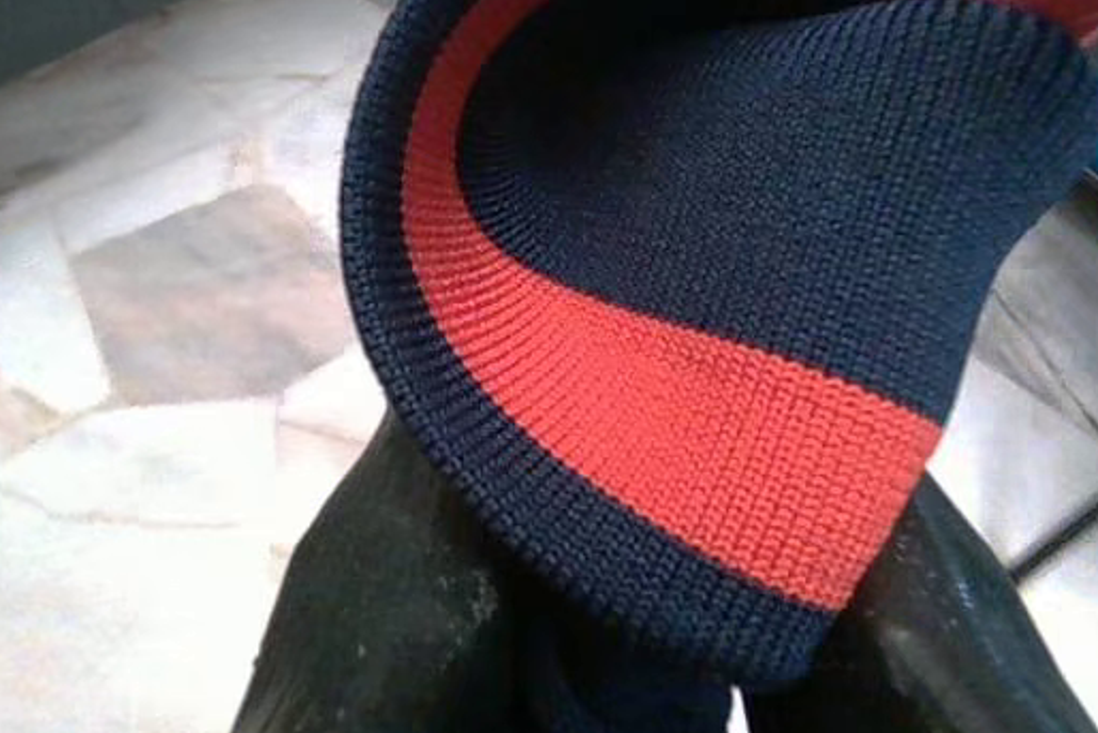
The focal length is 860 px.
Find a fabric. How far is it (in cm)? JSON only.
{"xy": [699, 163], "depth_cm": 6.5}
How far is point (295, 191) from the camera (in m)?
0.910
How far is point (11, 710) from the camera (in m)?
0.638
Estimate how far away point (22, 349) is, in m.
0.785
